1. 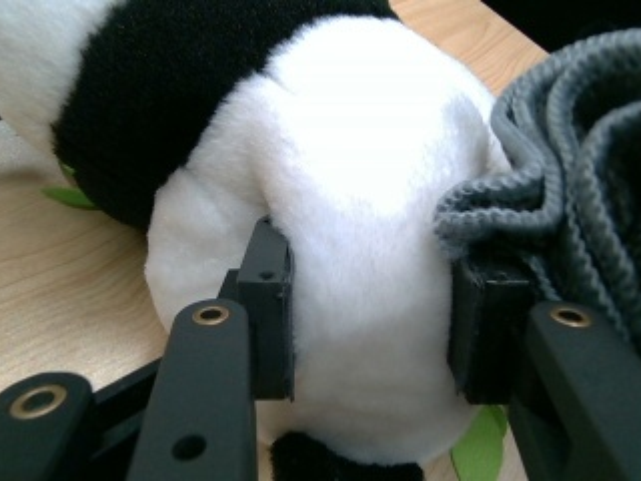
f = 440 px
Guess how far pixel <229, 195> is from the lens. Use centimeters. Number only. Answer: 10.0
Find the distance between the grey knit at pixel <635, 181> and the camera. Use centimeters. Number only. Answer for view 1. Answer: 7.6
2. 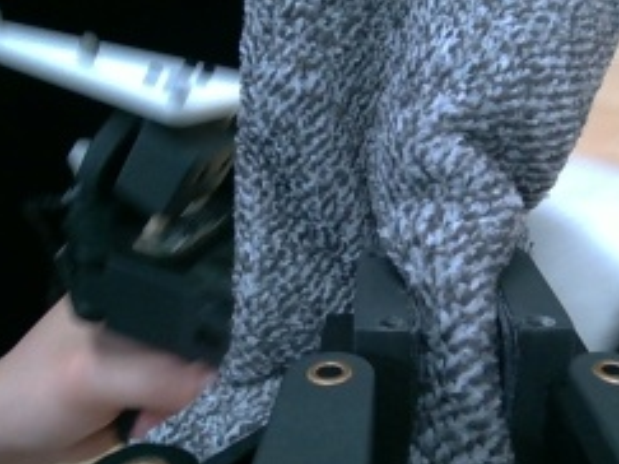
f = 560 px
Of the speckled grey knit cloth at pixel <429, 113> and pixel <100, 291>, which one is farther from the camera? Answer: pixel <100, 291>
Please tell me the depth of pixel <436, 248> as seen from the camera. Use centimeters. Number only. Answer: 8.3
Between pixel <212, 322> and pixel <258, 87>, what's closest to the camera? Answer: pixel <258, 87>
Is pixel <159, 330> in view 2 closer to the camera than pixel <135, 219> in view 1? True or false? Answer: false
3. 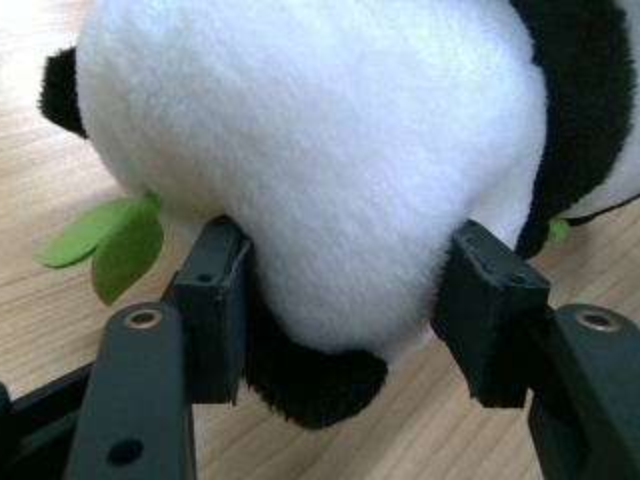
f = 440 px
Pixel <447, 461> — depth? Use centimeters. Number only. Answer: 14.0
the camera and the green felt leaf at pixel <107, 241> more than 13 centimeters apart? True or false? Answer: false
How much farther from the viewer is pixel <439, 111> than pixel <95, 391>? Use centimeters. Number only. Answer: 4.1
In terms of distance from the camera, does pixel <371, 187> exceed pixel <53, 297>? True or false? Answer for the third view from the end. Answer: false
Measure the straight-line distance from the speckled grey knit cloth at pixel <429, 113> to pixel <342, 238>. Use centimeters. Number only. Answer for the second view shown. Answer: 2.9
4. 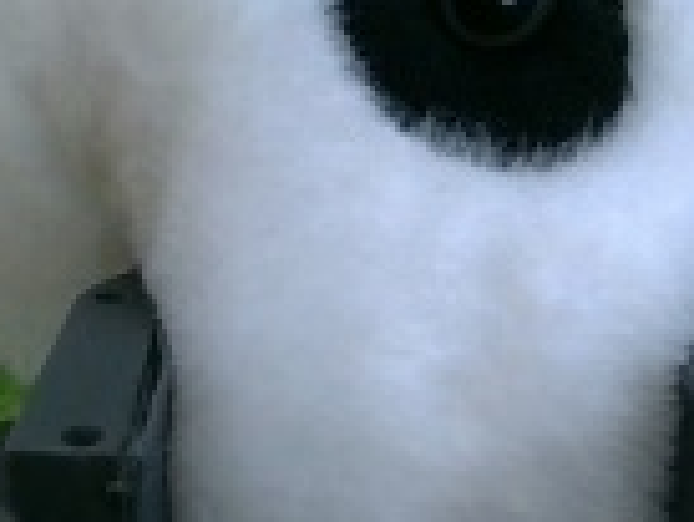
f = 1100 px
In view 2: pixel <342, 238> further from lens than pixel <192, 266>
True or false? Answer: false
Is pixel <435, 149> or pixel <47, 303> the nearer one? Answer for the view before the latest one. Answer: pixel <435, 149>
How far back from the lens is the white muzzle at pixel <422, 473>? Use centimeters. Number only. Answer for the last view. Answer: 9.5
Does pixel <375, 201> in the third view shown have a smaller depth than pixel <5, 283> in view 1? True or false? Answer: true
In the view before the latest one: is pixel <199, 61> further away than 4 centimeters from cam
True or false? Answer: true
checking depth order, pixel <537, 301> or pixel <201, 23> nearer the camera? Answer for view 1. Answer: pixel <537, 301>
